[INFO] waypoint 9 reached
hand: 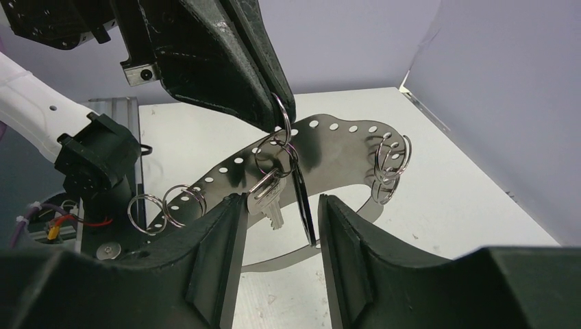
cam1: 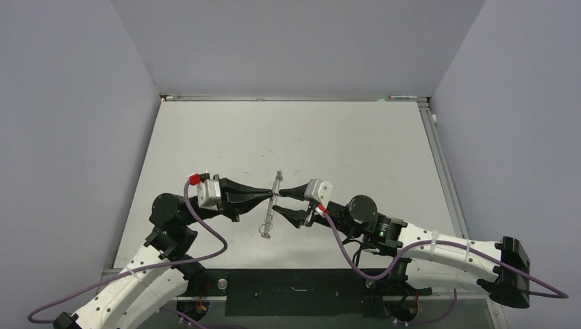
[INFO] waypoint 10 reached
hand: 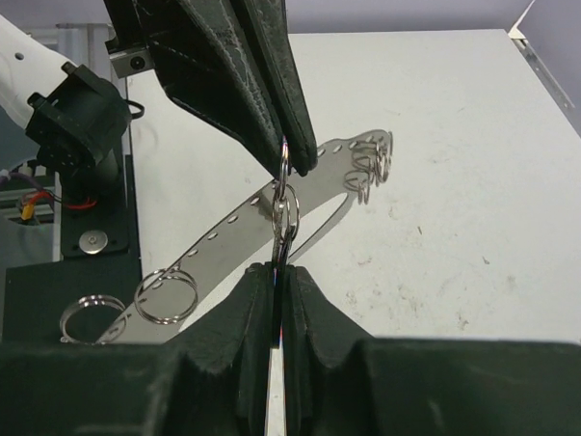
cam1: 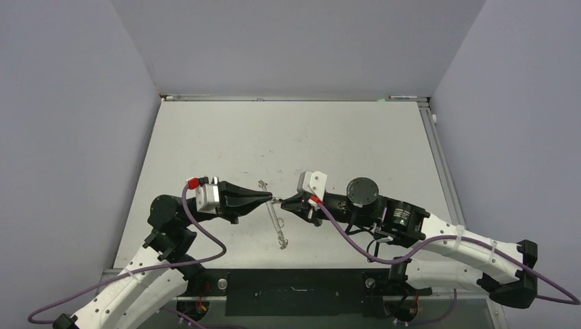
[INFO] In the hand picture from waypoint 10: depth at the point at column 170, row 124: 22.3 in.
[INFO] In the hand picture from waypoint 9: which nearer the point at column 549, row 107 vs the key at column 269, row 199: The key at column 269, row 199.
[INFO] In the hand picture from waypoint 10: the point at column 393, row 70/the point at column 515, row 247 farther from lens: The point at column 393, row 70.
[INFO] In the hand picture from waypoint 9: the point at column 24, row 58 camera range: 20.9 in.
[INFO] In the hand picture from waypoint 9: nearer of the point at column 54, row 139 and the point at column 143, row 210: The point at column 54, row 139.
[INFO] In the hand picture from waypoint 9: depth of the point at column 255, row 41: 4.8 in.
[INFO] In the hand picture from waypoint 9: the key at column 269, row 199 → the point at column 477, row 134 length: 29.8 in.
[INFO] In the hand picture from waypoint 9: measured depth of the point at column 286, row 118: 4.8 in.
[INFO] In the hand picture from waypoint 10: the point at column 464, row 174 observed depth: 24.0 in.
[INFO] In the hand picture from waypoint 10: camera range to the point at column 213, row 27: 4.9 in.
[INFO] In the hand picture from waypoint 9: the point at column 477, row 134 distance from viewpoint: 28.6 in.
